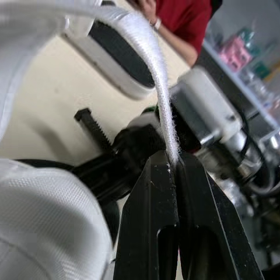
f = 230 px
> What depth does the camera see the white strap at (161, 87) at?
3.5 inches
> What depth does the camera see the surface at (160, 181) at?
2.7 inches
> What depth does the camera see the surface at (8, 226) at?
3.8 inches
> What depth does the camera see the surface at (194, 189) at?
2.6 inches
> What depth does the camera see the surface at (60, 51) at?
11.1 inches
